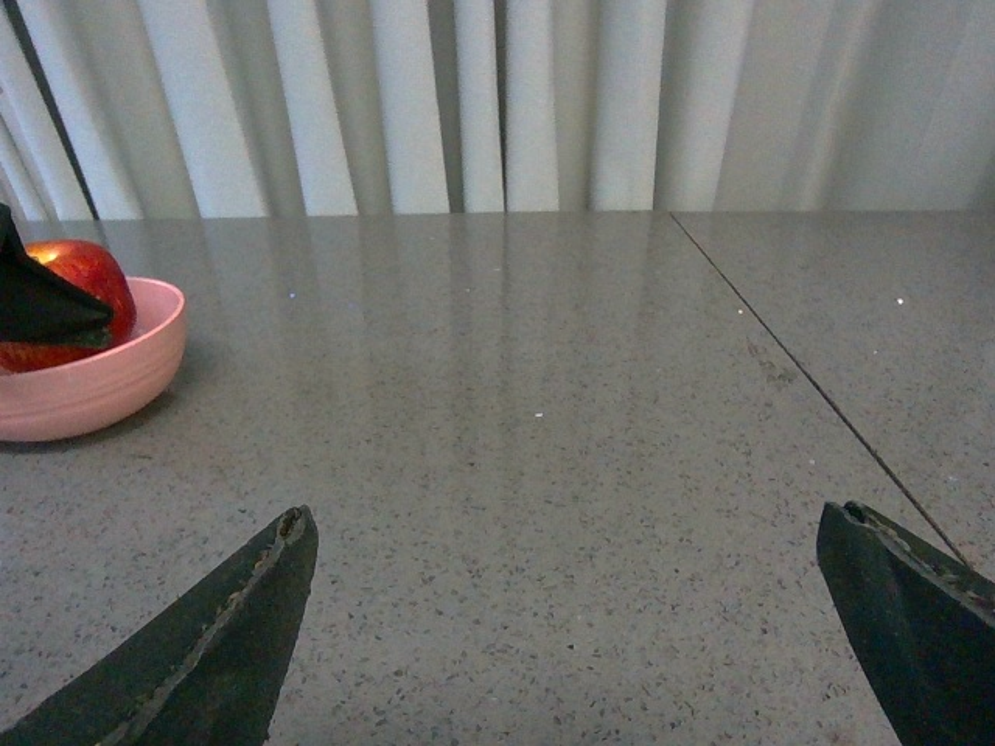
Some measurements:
how far till the fingertips are even with the bowl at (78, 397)
A) 17.8 centimetres B) 25.9 centimetres
Answer: A) 17.8 centimetres
Is the bowl rightward of where the gripper currently is?
A) No B) Yes
Answer: A) No
how much distance between gripper fingers and the apple
A) 12.7 centimetres B) 20.5 centimetres C) 33.0 centimetres
Answer: C) 33.0 centimetres
